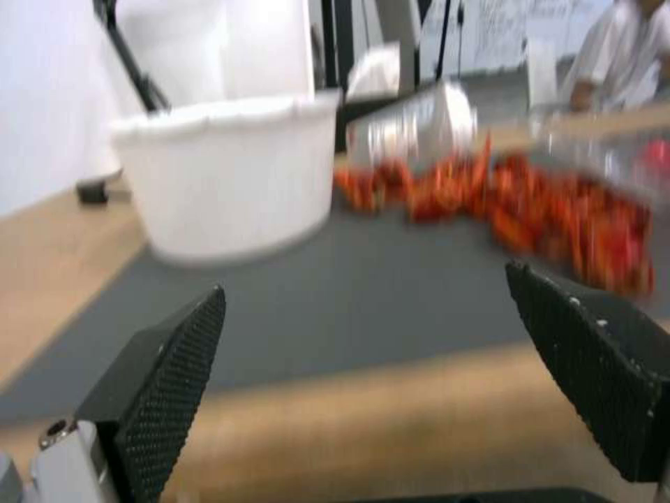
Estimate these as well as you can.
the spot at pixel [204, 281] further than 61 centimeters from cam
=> no
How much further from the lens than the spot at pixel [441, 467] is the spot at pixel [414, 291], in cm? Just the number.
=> 7.8
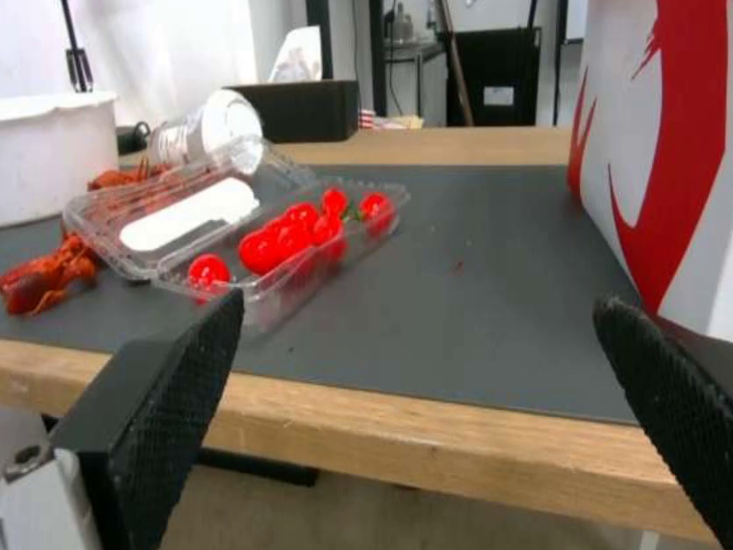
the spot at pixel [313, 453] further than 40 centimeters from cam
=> no
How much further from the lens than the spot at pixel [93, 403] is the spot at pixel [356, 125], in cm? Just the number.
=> 74.7
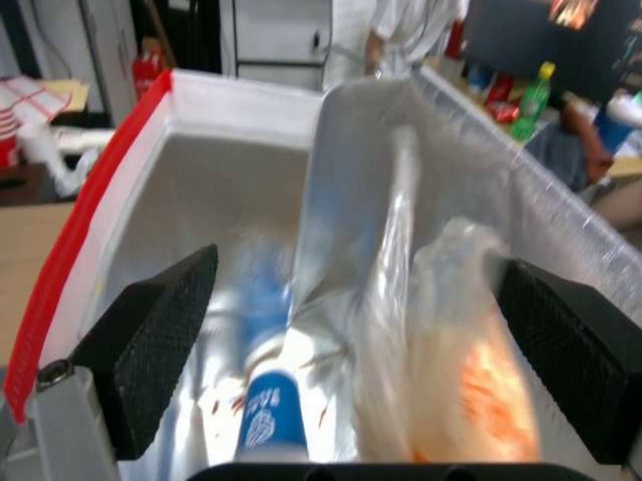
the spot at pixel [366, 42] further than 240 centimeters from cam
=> no
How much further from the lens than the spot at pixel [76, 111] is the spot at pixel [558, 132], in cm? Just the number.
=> 16.7
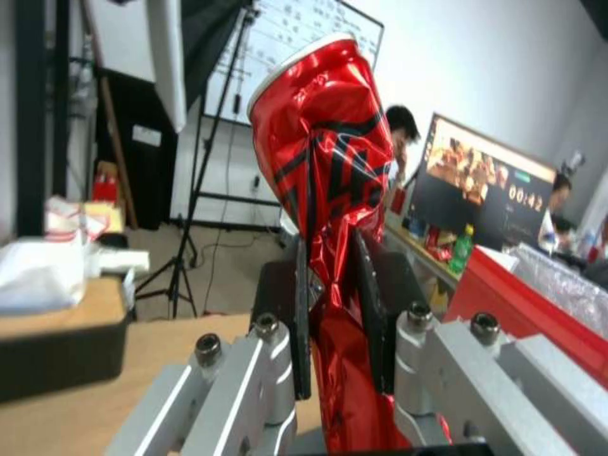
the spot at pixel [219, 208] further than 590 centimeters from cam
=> no
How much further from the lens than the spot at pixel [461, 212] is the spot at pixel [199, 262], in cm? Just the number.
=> 87.4
